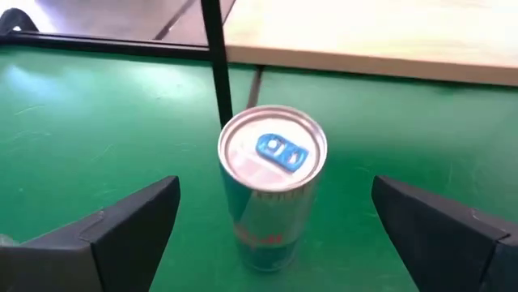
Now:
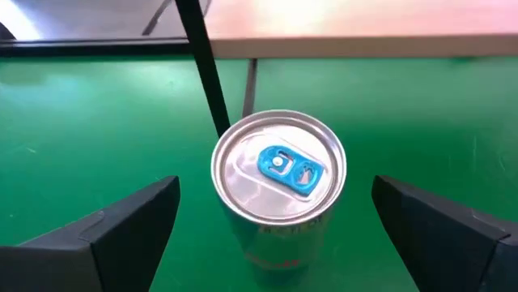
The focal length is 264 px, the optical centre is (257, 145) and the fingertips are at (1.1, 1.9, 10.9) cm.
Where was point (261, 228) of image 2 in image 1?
[253, 193]
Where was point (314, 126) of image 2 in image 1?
[303, 120]
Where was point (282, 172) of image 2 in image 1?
[275, 153]
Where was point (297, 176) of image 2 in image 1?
[287, 157]
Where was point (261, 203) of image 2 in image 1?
[256, 175]
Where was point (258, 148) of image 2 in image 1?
[257, 134]
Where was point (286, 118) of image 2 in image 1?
[281, 112]
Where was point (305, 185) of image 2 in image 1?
[293, 164]
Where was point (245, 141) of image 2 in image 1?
[247, 128]
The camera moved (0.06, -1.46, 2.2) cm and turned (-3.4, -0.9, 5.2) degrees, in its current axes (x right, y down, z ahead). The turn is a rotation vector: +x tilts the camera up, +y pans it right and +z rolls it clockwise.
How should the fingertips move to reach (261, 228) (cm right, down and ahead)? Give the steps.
In image 1: (253, 193)
Lens distortion: small
With the camera's turn undone = (253, 193) rotated by (3.4, 0.9, -5.2) degrees = (261, 177)
Parallax in y = 177 - 228 = -51 px
Pixels from centre = 177 - 145 = 32 px
Depth = (focal length * move down - pixels from centre * move ahead) / parallax = (264 * (-1.46) - 32 * 2.2) / (-51) = (-385.44 - 70.4) / (-51) = -455.84 / (-51) = 8.9 cm
Right of the camera = (x - centre x) * depth / focal length = (261 - 257) * 8.9 / 264 = 0.1 cm
Down from the camera = (y - centre y) * depth / focal length = (228 - 145) * 8.9 / 264 = 2.8 cm
Offset = (right, down, depth) - fingertips = (0.1, 2.8, 8.9) - (1.1, 1.9, 10.9) = (-1.0, 0.9, -2.0) cm
Is that point where the fingertips would close? yes
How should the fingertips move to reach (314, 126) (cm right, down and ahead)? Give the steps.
In image 1: (303, 120)
Lens distortion: small
With the camera's turn undone = (303, 120) rotated by (3.4, 0.9, -5.2) degrees = (304, 100)
Parallax in y = 100 - 126 = -26 px
Pixels from centre = 100 - 145 = -45 px
Depth = (focal length * move down - pixels from centre * move ahead) / parallax = (264 * (-1.46) - (-45) * 2.2) / (-26) = (-385.44 - (-99)) / (-26) = -286.44 / (-26) = 11.0 cm
Right of the camera = (x - centre x) * depth / focal length = (314 - 257) * 11.0 / 264 = 2.4 cm
Down from the camera = (y - centre y) * depth / focal length = (126 - 145) * 11.0 / 264 = -0.8 cm
Offset = (right, down, depth) - fingertips = (2.4, -0.8, 11.0) - (1.1, 1.9, 10.9) = (1.3, -2.7, 0.1) cm
Is that point where the fingertips would close? no
